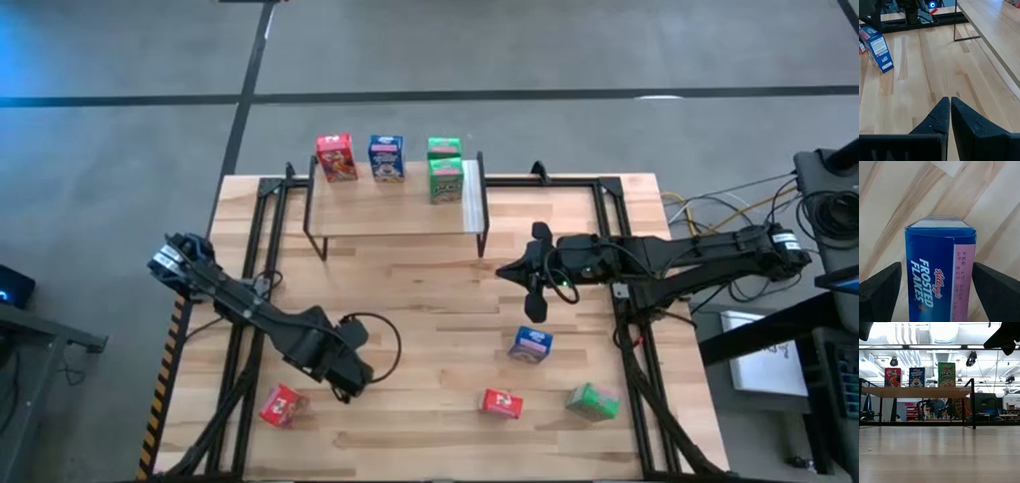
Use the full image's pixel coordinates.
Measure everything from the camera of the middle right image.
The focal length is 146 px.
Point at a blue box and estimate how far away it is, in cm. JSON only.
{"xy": [941, 268], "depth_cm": 9.1}
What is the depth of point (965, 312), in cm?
10.2
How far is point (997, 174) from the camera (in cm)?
18.3
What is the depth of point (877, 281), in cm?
7.2
